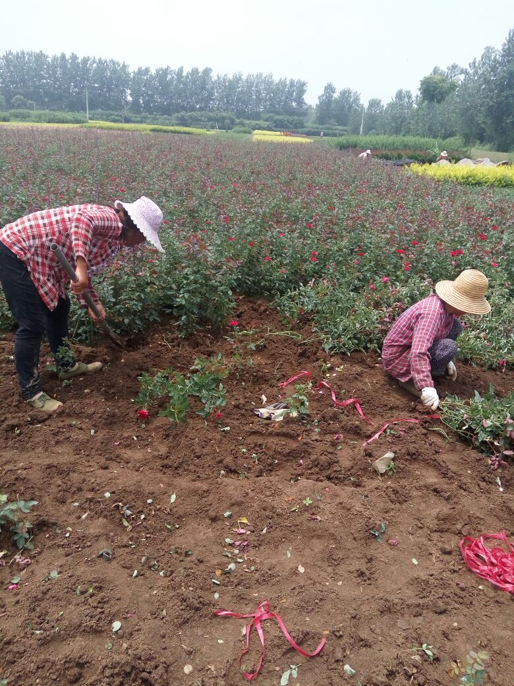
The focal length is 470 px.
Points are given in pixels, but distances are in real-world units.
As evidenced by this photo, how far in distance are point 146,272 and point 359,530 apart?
2643 millimetres

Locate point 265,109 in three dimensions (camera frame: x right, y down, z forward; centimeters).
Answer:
(130, -3413, 6875)

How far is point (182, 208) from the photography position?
20.4 ft

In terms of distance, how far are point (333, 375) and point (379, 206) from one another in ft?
14.6

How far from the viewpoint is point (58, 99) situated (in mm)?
61500

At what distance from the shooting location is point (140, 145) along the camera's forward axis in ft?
46.1

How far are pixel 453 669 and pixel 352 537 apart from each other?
0.69 meters

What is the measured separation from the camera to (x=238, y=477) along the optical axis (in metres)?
2.73

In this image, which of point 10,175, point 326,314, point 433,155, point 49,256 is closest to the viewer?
point 49,256

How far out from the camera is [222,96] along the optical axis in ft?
223

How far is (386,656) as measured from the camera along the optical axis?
5.94ft

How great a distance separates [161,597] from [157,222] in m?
2.07

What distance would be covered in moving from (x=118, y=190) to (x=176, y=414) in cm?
485

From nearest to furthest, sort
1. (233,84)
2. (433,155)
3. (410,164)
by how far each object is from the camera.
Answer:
(410,164) < (433,155) < (233,84)

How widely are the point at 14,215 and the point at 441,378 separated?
447 centimetres

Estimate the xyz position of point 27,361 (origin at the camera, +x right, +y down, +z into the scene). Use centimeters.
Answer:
(-149, 12, 304)

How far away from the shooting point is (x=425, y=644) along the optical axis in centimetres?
186

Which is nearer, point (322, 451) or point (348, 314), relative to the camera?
point (322, 451)

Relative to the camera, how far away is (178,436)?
295 centimetres

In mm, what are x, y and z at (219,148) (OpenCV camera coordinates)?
(-1192, -6123, 14797)

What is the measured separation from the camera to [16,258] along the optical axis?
2801mm

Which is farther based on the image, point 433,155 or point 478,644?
point 433,155

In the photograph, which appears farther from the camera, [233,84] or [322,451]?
[233,84]
